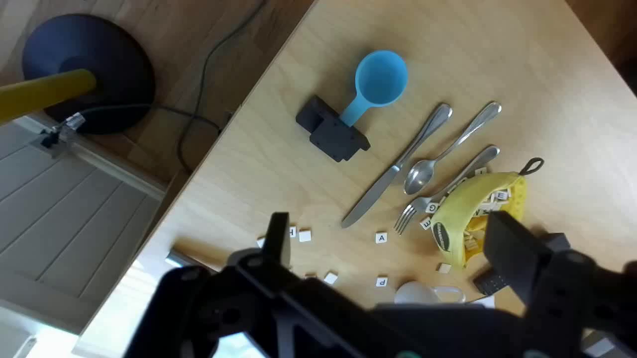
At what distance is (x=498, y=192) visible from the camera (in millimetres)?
616

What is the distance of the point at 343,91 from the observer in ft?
1.71

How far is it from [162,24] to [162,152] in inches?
16.42

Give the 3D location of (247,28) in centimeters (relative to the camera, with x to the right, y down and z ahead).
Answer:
(-23.2, -48.5, 115.9)

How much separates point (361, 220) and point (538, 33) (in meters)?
0.38

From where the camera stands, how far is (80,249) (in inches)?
34.02

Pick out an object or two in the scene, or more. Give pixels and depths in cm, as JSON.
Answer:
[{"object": "blue scoop", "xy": [381, 79], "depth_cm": 51.2}, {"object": "banana pouch", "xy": [456, 213], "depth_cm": 58.9}, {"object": "knife", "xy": [371, 198], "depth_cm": 58.9}]

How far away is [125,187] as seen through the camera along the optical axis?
117.2 cm

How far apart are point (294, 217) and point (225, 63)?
31.25 inches

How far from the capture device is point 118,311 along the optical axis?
1.978 ft

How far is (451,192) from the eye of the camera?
24.27 inches

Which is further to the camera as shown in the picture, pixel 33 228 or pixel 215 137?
pixel 215 137

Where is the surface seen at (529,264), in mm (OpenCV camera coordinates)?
(73, 29, 128)

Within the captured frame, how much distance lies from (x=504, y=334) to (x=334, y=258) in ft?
1.80

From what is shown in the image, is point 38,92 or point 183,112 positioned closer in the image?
point 38,92

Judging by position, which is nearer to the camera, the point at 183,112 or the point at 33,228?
the point at 33,228

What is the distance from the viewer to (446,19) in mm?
505

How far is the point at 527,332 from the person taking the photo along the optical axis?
7.6cm
